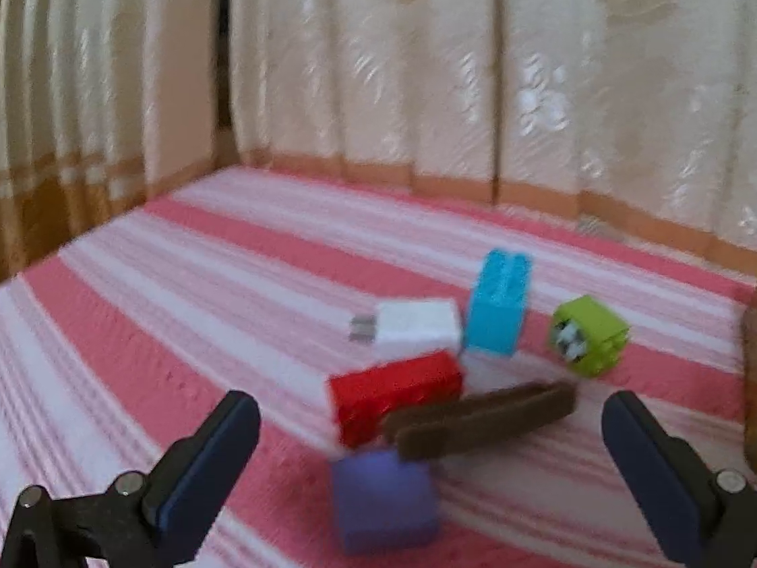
Query: what depth is the red brick seen at (394,402) at
Measure in millimeters. Roughly is fine. Leave out the unit.
Result: 178
Query: To grasp the blue brick seen at (499,301), what opening width is needed? Measure in millimeters. Roughly is fine. Leave out the unit.
Result: 33
Query: Out of the green block seen at (589,334) and the purple block seen at (384,500), which one is the farther away?
Result: green block
Query: Which is nearer in depth, the brown bar seen at (482,419) or the blue brick seen at (499,301)?
Result: brown bar
Query: How far from the camera would you say the white charger seen at (414,324) is? Measure in millimeters. Roughly is fine. Leave out the unit.
Result: 231
